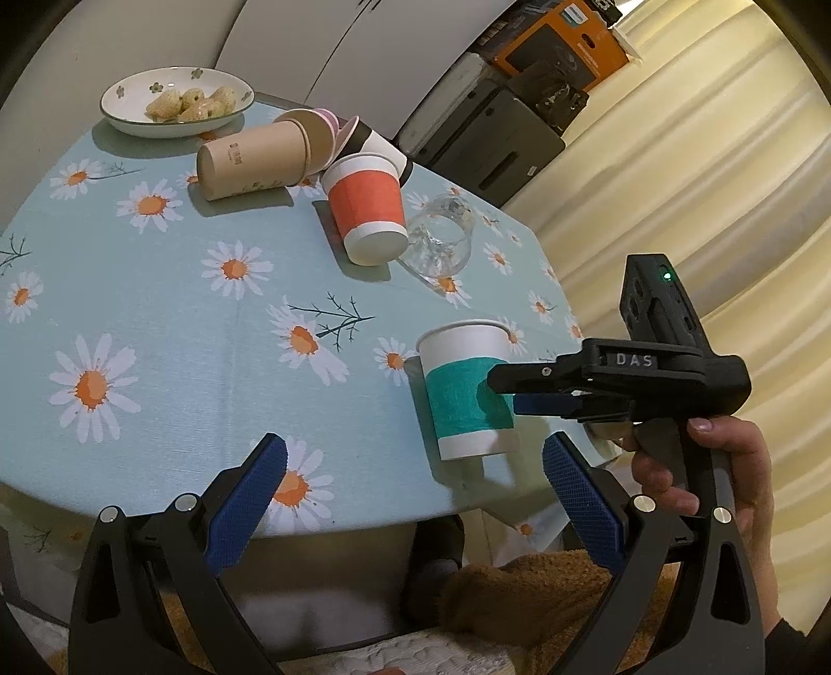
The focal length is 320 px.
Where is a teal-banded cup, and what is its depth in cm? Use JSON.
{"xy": [471, 418], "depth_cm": 20.3}
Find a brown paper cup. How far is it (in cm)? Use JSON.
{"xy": [260, 158], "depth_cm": 20.4}
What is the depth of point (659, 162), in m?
0.749
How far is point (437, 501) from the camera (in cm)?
21.2
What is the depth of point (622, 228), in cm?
90.6
